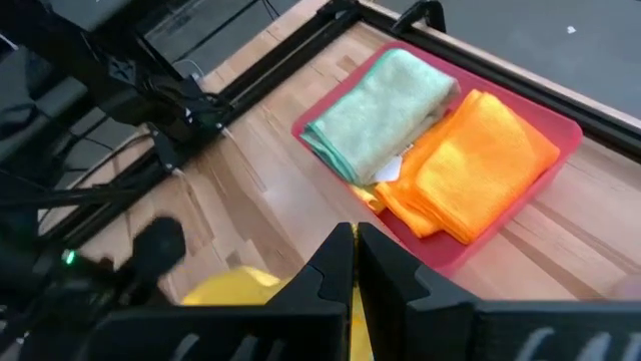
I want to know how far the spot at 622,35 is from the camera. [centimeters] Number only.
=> 131.9
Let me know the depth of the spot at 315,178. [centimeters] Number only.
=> 44.0
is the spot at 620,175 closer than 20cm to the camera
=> No
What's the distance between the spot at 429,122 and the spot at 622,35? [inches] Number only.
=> 60.4
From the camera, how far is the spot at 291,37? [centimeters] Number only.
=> 59.3
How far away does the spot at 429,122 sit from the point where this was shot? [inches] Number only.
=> 14.9
